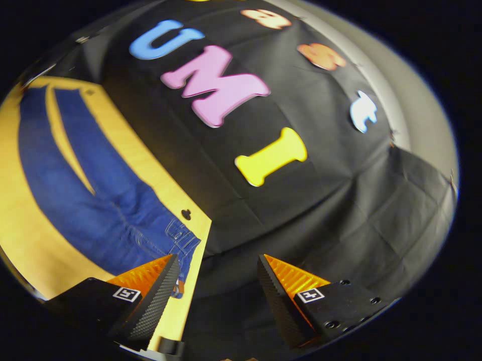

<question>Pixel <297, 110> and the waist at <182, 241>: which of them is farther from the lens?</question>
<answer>pixel <297, 110></answer>
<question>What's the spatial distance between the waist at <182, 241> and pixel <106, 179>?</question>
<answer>13in</answer>
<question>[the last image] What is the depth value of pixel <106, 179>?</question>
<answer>14in</answer>
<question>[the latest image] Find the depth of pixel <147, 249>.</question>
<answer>13in</answer>
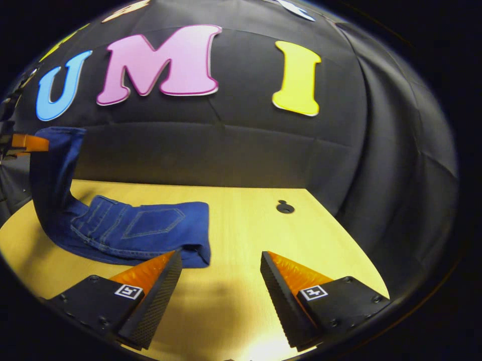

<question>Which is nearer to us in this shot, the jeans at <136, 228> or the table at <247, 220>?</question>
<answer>the jeans</answer>
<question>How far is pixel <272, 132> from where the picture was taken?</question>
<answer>17in</answer>
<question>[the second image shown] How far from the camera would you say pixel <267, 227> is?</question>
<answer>14in</answer>
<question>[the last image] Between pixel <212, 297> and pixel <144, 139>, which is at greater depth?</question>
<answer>pixel <144, 139></answer>
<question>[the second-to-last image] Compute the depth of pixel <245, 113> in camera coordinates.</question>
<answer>27in</answer>
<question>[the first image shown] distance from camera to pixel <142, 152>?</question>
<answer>26in</answer>
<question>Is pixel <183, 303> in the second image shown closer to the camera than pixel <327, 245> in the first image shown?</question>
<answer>yes</answer>
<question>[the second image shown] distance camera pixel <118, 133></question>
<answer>14in</answer>
